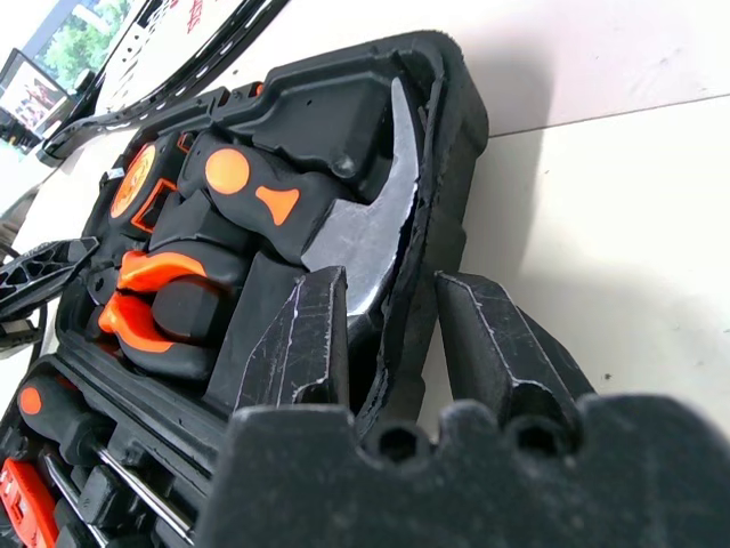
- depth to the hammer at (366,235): 12.6 cm
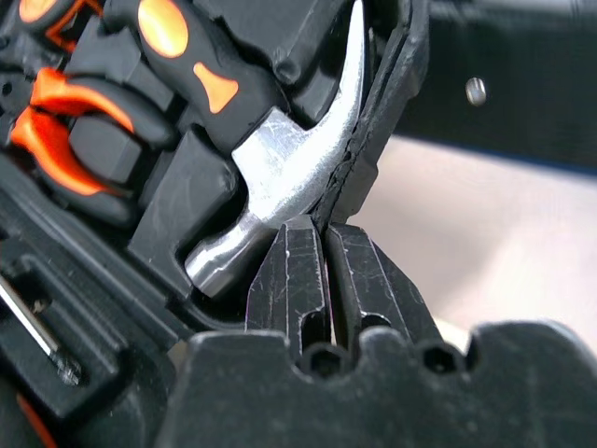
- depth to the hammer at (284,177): 9.1 cm
